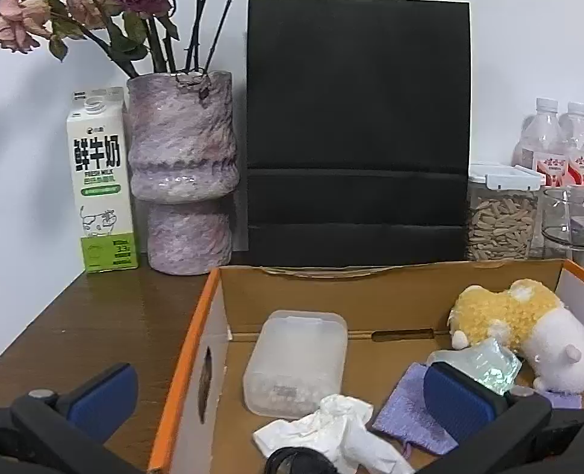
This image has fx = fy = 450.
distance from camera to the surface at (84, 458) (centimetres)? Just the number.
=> 6.6
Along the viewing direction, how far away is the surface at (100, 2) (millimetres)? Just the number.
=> 451
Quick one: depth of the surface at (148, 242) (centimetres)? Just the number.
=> 55.6
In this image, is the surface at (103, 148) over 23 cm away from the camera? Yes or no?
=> Yes.
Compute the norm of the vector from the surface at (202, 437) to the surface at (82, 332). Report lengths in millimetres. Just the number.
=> 229
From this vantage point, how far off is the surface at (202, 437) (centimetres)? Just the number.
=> 24.1
